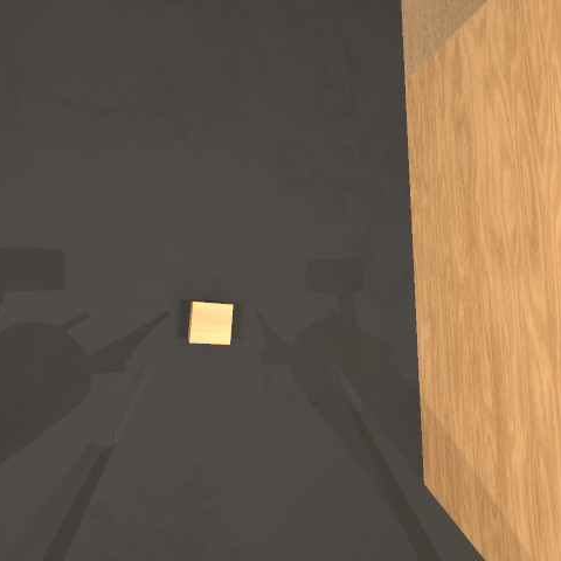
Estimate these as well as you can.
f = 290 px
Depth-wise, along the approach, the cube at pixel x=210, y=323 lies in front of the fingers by 17 cm.
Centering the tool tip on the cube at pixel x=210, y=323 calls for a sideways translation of 3 cm left.
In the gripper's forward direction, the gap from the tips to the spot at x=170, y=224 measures 24 cm.
